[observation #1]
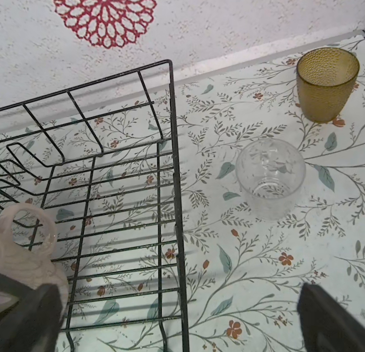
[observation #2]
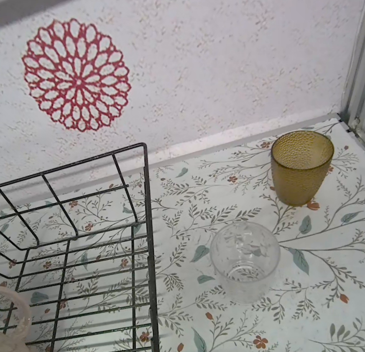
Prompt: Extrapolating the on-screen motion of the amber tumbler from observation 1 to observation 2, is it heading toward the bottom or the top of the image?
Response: the bottom

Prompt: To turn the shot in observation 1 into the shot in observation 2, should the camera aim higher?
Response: yes

